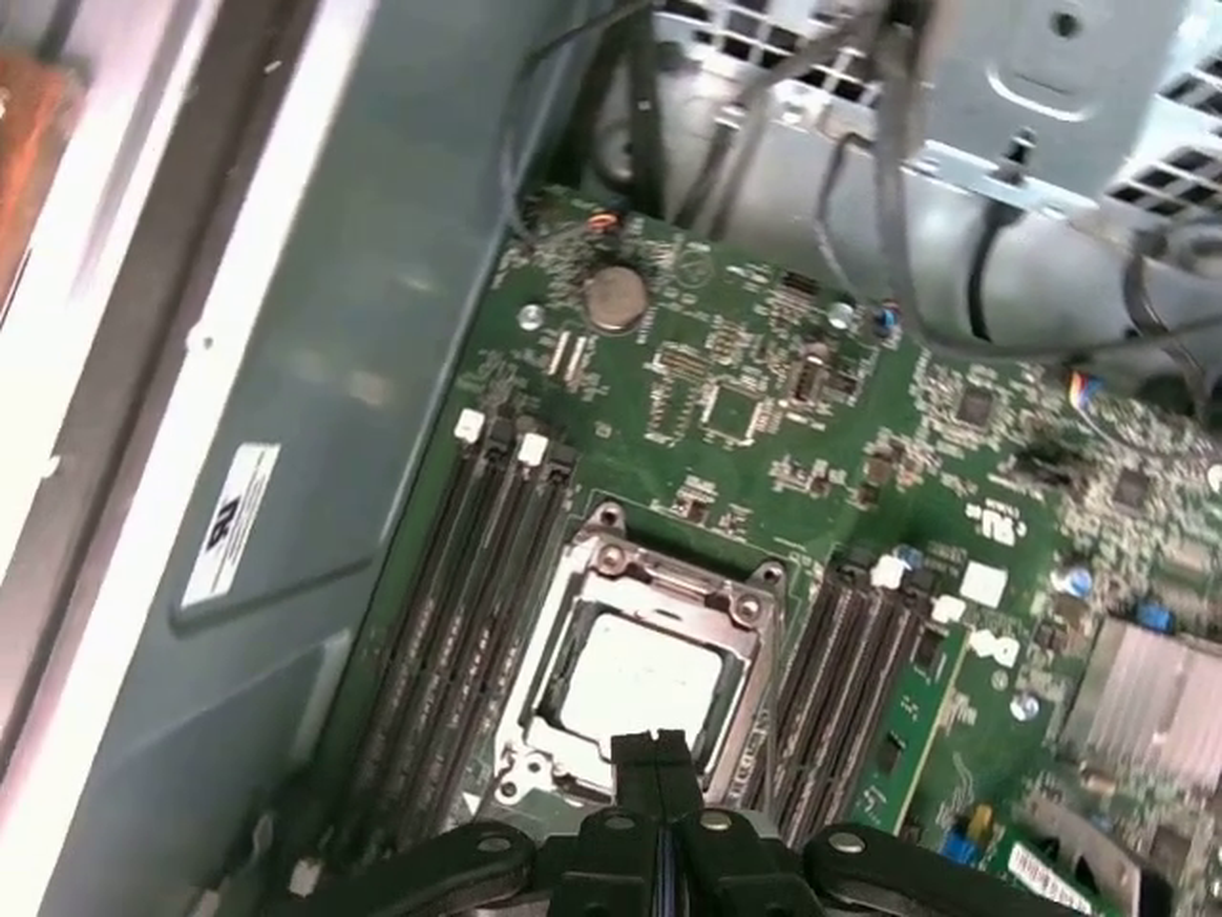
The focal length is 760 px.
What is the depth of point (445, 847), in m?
0.101
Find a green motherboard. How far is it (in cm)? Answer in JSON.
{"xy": [757, 419], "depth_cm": 24.7}
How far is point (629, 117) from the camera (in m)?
0.261
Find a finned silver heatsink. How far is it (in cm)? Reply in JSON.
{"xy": [1142, 717], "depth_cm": 23.3}
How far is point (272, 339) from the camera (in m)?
0.128
